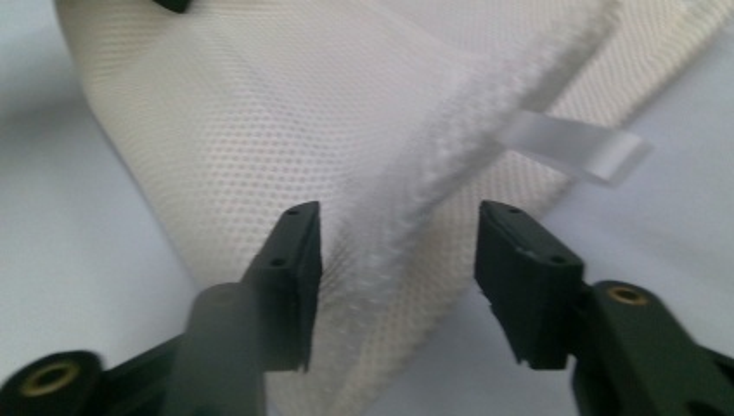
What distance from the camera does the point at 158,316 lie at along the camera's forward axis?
0.162 m

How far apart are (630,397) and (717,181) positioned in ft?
0.559

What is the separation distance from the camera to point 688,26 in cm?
20.7

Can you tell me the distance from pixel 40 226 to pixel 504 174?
238mm

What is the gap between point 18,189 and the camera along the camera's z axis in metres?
0.213

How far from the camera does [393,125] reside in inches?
8.29

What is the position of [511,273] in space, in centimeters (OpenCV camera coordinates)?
(3.2, 1.4, 8.2)

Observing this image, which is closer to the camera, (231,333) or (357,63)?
(231,333)

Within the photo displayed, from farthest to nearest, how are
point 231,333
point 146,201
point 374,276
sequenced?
1. point 146,201
2. point 374,276
3. point 231,333

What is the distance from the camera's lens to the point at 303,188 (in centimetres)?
18.7

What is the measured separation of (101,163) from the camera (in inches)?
8.62

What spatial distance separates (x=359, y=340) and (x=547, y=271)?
7.9 cm

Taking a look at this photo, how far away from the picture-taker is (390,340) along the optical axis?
0.437 feet

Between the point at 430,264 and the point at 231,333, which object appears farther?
the point at 430,264

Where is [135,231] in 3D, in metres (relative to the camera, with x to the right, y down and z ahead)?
(-0.116, 0.012, 0.189)

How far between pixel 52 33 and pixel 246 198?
28.2cm

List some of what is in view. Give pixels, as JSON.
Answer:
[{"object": "small white tag", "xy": [580, 148]}]

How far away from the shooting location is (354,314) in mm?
136
